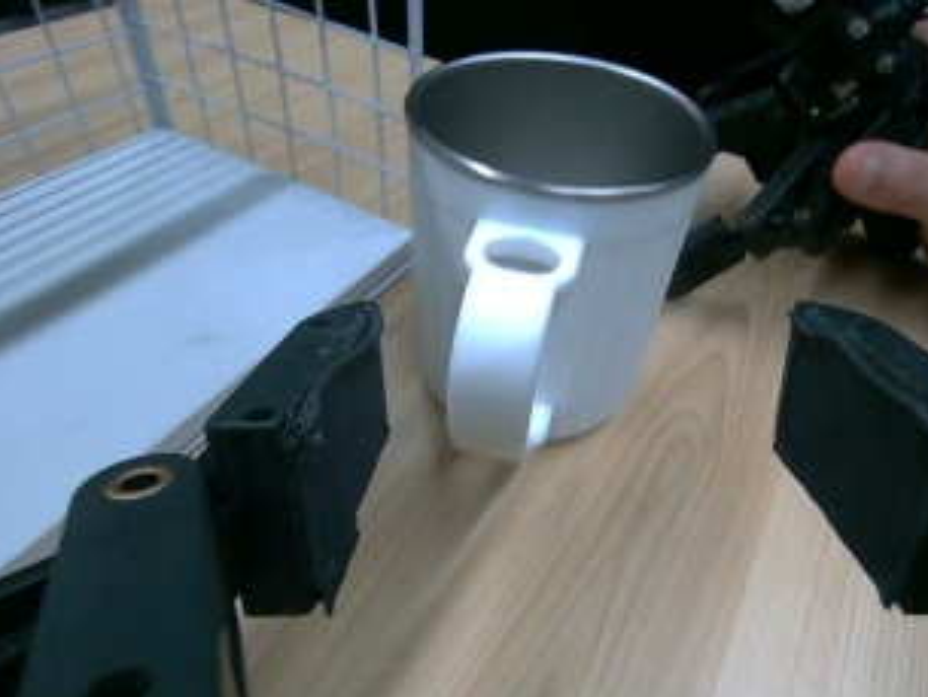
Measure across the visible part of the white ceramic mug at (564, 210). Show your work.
True size: about 12.4 cm
Edge pixels: (555, 55), (577, 432)
Size in the image = sqrt((577 - 555)^2 + (432 - 55)^2) = 378 px
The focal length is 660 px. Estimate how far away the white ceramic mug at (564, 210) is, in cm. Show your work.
Distance from the camera = focal length * true size / size in the image = 660 * 12.4 / 378 = 21.7 cm
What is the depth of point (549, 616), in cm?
18.6
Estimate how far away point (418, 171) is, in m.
0.177
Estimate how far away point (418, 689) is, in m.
0.168
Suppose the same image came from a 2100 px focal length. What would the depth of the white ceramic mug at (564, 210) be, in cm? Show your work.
Distance from the camera = focal length * true size / size in the image = 2100 * 12.4 / 378 = 68.9 cm
